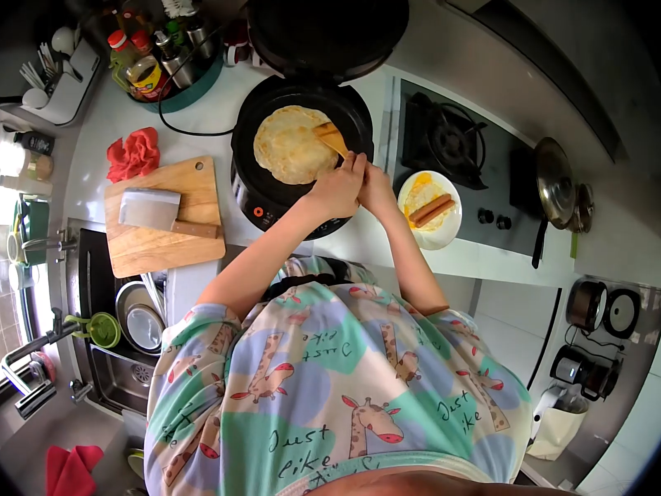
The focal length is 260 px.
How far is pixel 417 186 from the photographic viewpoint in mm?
619

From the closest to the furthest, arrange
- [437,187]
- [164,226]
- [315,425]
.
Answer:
[315,425] < [164,226] < [437,187]

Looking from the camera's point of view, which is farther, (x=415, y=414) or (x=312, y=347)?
(x=312, y=347)

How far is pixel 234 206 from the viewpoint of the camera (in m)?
0.570

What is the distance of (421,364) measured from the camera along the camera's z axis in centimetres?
23.1

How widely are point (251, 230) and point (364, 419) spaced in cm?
50.3

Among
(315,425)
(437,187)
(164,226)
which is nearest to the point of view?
(315,425)

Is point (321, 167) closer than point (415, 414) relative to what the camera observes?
No

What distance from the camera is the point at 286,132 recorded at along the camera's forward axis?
0.518m

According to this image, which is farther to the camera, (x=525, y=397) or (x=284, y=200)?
(x=284, y=200)

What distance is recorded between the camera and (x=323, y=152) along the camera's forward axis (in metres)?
0.543

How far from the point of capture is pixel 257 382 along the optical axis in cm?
20.2

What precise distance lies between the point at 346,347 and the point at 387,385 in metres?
0.062

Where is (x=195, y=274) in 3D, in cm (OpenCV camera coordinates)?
(-33.7, 6.6, 56.9)

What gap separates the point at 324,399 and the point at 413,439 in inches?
3.30

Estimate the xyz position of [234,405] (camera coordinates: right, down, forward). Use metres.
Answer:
(-0.079, 0.131, 0.172)

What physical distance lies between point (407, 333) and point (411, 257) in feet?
0.583

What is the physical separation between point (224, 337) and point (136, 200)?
0.471m

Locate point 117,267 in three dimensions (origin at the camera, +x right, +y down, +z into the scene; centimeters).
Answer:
(-57.2, 5.2, 50.4)

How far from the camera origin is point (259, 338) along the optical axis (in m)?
0.254

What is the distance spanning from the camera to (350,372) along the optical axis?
0.220m

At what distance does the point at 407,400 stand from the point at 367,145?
51.5 cm

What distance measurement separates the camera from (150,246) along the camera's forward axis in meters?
0.512
